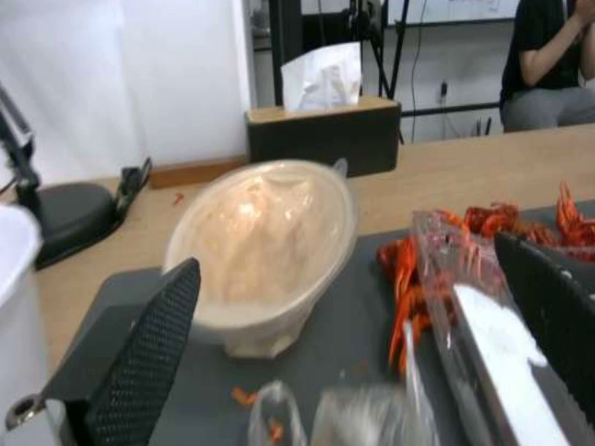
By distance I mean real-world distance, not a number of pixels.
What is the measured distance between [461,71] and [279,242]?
278.9cm

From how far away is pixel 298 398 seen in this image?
0.830ft

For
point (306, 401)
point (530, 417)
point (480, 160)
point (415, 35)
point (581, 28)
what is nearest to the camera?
point (530, 417)

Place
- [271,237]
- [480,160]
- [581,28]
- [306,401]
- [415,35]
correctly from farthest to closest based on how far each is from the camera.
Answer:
1. [415,35]
2. [581,28]
3. [480,160]
4. [271,237]
5. [306,401]

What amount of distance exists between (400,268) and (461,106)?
282.1 centimetres

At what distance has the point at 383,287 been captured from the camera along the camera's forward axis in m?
0.339

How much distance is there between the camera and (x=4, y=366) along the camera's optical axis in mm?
211

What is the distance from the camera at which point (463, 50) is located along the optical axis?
260.1 centimetres

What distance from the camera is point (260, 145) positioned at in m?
0.496

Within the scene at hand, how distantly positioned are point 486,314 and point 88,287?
37.7 centimetres

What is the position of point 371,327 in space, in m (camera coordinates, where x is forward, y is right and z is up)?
(0.300, 0.064, -0.067)

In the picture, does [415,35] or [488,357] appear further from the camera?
[415,35]

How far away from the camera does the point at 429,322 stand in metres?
0.284

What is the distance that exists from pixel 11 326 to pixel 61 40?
1.464 ft

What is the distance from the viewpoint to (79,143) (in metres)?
0.588

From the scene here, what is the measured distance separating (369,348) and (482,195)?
0.296 meters

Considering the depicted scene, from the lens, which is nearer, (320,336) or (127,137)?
(320,336)

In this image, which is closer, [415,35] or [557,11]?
[557,11]

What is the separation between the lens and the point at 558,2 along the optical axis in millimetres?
1557

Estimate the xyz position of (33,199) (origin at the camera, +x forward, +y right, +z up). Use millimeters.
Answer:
(464, -334, 22)

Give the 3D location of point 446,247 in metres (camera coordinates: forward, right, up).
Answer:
(0.286, 0.123, -0.015)

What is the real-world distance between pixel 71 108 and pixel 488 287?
1.996 ft

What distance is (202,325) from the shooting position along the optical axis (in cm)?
21.7
